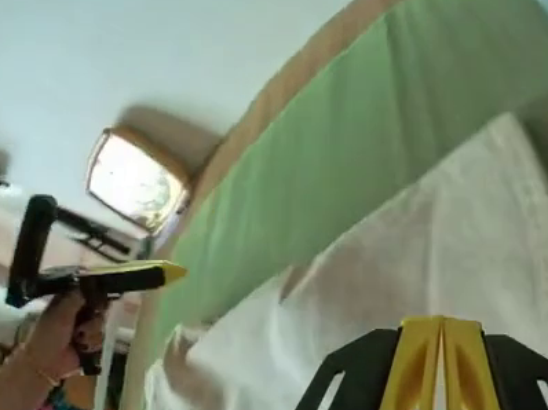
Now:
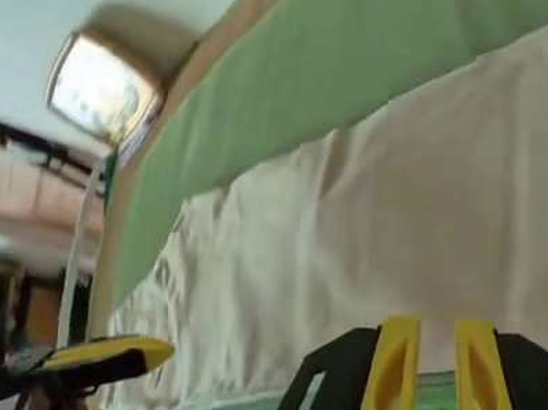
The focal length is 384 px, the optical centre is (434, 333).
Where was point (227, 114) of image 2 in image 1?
[239, 217]
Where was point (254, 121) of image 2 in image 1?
[257, 227]
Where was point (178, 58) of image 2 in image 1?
[203, 155]
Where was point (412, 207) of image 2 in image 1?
[354, 315]
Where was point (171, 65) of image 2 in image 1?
[197, 161]
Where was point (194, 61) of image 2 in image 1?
[216, 160]
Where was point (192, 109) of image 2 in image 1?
[213, 208]
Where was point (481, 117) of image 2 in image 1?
[406, 236]
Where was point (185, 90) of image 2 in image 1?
[208, 187]
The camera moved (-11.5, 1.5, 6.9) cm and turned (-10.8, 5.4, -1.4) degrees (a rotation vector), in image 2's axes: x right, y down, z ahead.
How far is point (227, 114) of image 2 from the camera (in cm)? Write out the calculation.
Match in image 1: (239, 217)
Lens distortion: too large to triangulate
Depth by eye ≈ 69.7 cm
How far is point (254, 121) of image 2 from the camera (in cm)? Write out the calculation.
Match in image 1: (257, 227)
Lens distortion: too large to triangulate
Depth by eye ≈ 62.1 cm
